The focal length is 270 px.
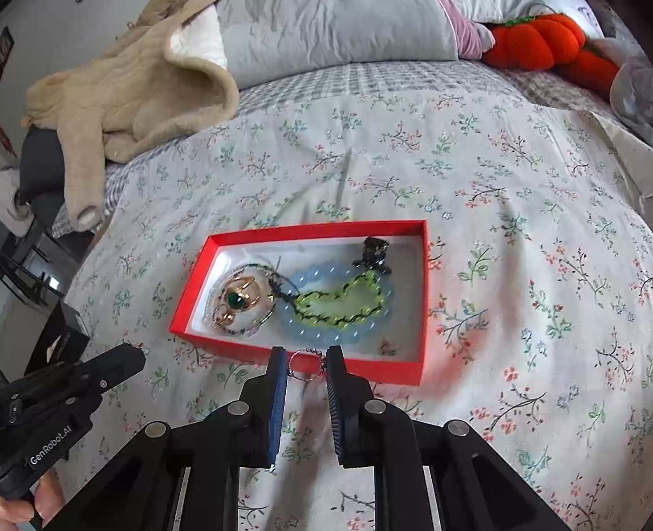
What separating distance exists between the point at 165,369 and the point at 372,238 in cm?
22.3

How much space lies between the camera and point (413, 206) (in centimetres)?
24.9

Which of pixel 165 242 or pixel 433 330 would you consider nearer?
pixel 433 330

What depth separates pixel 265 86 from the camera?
23.03 inches

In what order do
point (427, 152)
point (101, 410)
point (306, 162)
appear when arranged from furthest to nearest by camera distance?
1. point (306, 162)
2. point (427, 152)
3. point (101, 410)

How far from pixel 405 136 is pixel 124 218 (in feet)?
1.884

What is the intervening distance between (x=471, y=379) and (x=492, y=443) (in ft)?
0.155

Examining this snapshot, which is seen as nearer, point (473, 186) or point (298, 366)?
point (298, 366)

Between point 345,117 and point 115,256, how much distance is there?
427 millimetres

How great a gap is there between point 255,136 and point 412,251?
35.6 cm

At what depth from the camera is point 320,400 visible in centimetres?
17.2

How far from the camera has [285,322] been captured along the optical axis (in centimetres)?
17.3

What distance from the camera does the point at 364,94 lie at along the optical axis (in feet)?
1.187

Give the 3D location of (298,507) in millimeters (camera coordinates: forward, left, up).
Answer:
(125, 15, -156)

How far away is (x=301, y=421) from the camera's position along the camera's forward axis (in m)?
0.169

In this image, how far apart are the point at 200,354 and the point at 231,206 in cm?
20.5

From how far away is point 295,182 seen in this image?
0.350 m

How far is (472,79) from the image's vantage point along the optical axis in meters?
0.363

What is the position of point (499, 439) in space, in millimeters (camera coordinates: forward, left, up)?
(122, -113, -107)

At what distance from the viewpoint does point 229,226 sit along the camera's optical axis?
31.2 centimetres

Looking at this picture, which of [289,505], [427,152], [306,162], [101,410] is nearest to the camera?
[289,505]

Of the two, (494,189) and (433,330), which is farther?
(494,189)

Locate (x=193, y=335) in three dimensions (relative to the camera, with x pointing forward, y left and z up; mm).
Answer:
(171, 93, -48)
